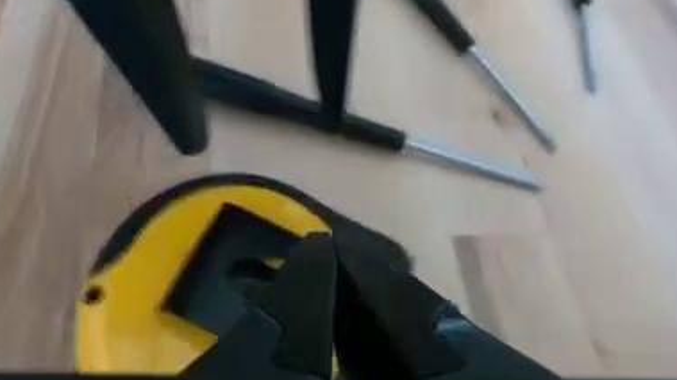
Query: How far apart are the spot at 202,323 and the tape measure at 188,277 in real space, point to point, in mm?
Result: Approx. 12 millimeters
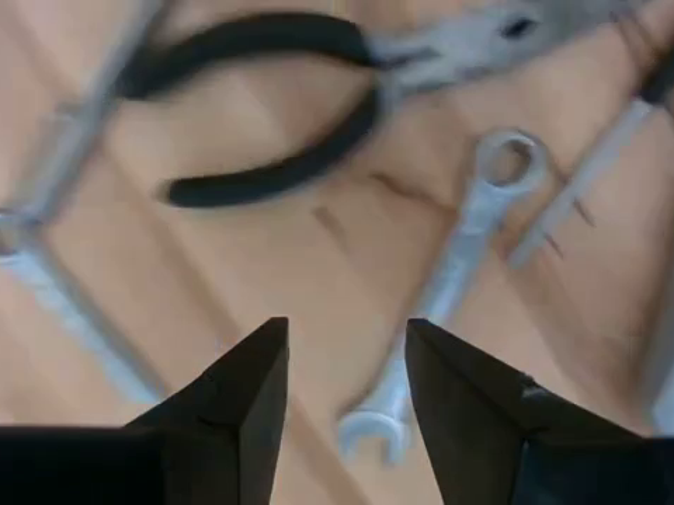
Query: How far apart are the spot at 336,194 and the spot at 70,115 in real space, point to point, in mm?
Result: Approx. 93 millimeters
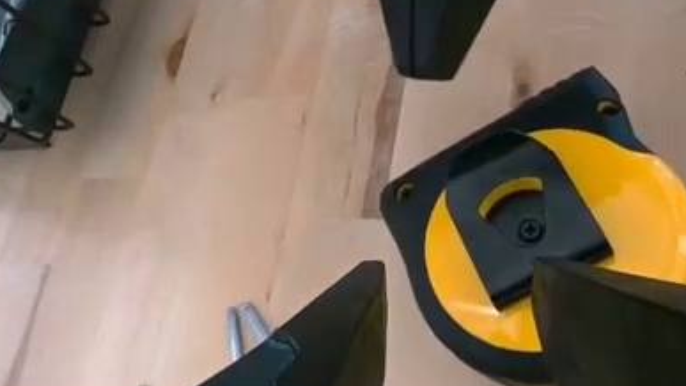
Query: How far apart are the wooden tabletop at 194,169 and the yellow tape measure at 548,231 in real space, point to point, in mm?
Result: Approx. 188 millimeters
